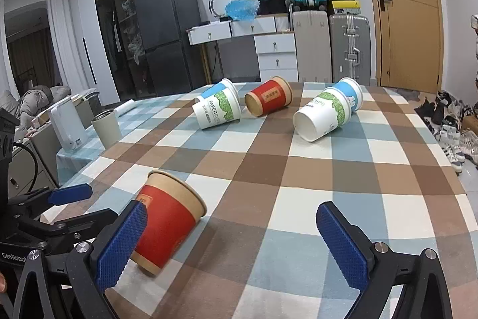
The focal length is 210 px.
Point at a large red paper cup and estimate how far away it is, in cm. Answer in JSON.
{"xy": [271, 96], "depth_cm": 40.6}
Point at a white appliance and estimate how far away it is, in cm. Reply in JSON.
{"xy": [65, 120], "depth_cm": 66.1}
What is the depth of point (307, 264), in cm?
15.3
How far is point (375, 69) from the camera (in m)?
1.701
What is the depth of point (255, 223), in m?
0.207
